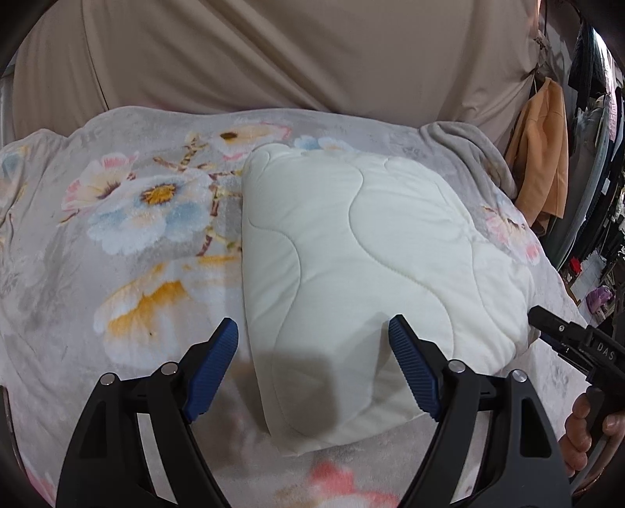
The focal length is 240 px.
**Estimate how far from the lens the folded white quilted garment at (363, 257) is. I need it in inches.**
5.7 inches

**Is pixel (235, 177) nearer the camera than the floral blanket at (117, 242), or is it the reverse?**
The floral blanket at (117, 242)

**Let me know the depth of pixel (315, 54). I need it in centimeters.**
41.7 centimeters

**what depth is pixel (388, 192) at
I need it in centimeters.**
18.3 centimeters

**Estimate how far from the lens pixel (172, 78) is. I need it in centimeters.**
38.9 centimeters

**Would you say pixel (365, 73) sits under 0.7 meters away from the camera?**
Yes

